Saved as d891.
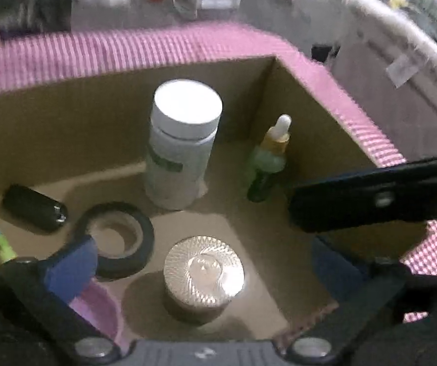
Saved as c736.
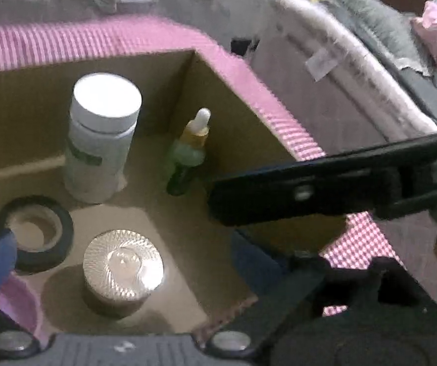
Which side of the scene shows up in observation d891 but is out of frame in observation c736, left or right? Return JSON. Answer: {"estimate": "left"}
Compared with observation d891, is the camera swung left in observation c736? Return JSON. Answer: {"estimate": "no"}
